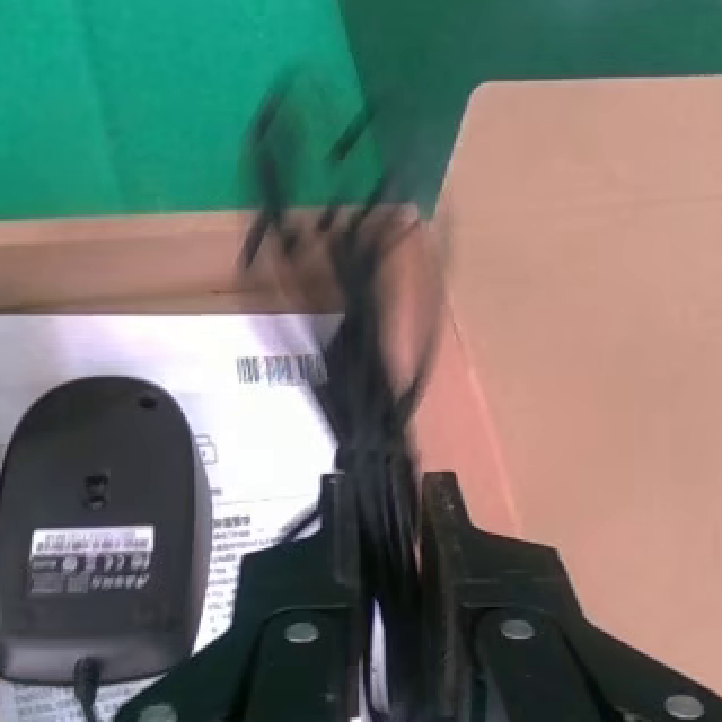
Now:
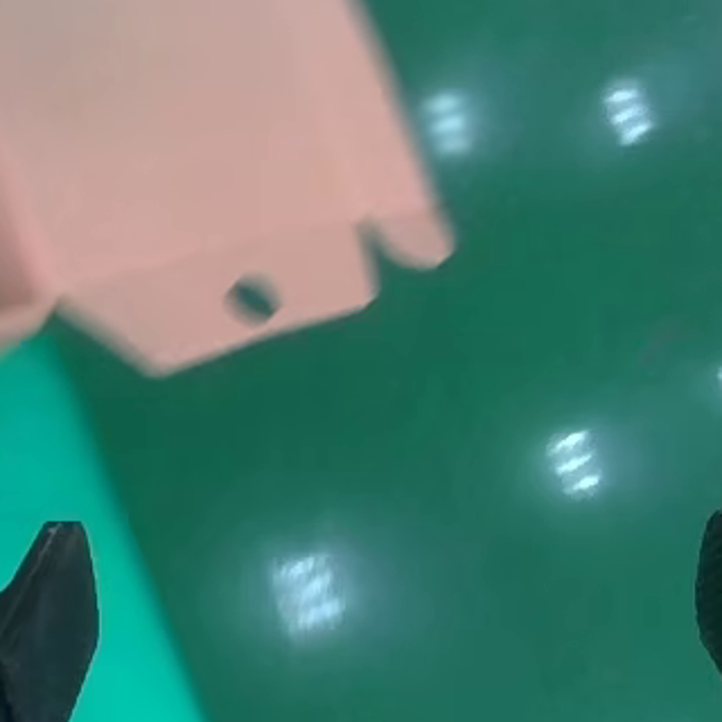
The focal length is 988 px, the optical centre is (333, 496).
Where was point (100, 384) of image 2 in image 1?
out of view
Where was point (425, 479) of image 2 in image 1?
out of view
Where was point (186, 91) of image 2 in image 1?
out of view
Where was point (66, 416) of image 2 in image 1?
out of view
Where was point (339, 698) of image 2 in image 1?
out of view
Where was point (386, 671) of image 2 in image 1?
out of view
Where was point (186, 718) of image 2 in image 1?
out of view
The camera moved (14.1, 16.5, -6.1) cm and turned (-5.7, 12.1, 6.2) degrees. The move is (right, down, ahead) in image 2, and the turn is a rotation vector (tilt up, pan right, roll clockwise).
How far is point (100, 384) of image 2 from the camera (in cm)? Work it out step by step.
Same point in image 1: out of view, so can't triangulate
Estimated depth ≈ 45.9 cm
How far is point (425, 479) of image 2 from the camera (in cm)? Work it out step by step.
Same point in image 1: out of view, so can't triangulate
Estimated depth ≈ 59.0 cm
